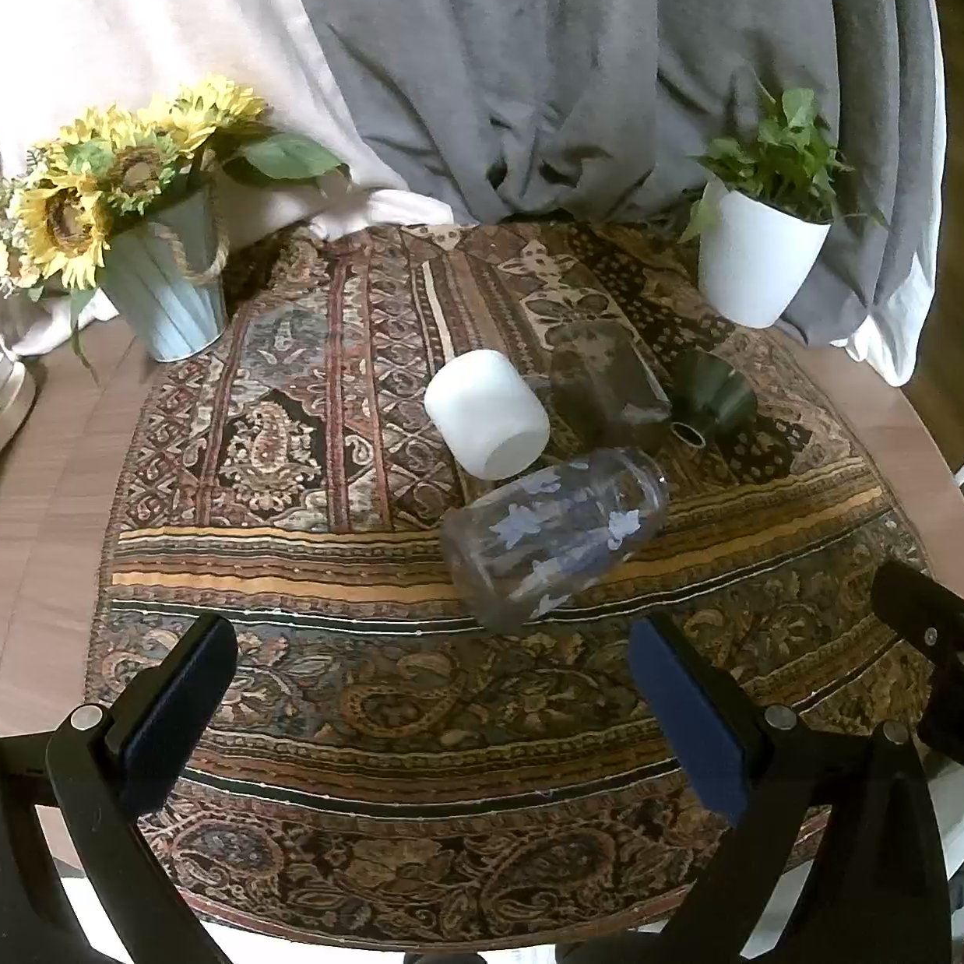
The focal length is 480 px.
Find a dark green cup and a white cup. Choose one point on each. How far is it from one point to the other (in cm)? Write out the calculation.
Dark green cup: pixel (715, 396), depth ≈ 29.6 cm
White cup: pixel (487, 412), depth ≈ 28.4 cm
Gap in the image plane ≈ 17.1 cm
Depth gap = 29.6 − 28.4 = 1.2 cm
Distance = √(gap in the image plane² + depth gap²) = √(17.1² + 1.2²) = 17.1 cm
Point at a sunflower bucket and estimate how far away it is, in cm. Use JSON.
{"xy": [170, 283], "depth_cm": 35.9}
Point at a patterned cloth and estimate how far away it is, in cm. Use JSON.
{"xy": [322, 560], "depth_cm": 29.1}
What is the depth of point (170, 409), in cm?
38.6
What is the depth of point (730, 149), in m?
0.282
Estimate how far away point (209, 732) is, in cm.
22.5
